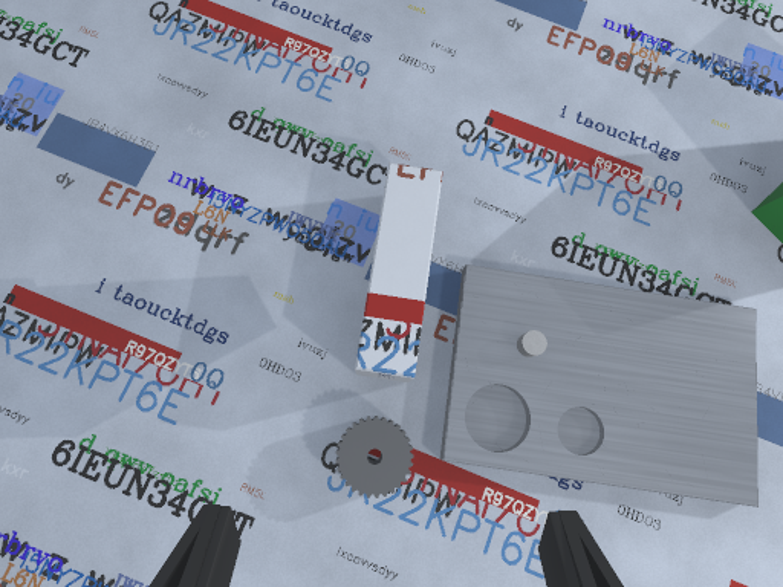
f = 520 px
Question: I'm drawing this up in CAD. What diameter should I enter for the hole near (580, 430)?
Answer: About 1.9 centimeters.

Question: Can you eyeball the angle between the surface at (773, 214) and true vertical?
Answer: About 0 deg.

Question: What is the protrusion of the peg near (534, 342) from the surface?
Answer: About 0.8 centimeters.

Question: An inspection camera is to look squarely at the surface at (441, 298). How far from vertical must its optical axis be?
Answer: About 0 deg.

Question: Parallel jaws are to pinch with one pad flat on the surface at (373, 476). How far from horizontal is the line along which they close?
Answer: About 90 deg.

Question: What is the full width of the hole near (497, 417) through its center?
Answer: About 2.7 centimeters.

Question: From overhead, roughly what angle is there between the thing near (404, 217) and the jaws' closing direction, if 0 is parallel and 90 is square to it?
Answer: About 82 deg.

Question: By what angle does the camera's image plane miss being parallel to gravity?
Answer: About 77 deg.

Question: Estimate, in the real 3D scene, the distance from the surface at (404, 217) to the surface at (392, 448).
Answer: About 8.7 centimeters.

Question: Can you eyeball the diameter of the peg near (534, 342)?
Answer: About 1.0 centimeters.

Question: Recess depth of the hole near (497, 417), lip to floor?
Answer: About 0.6 centimeters.

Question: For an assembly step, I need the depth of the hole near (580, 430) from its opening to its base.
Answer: About 0.4 centimeters.

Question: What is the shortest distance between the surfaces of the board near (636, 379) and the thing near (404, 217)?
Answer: About 1.7 centimeters.

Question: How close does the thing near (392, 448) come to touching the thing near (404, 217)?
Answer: About 1.5 centimeters.

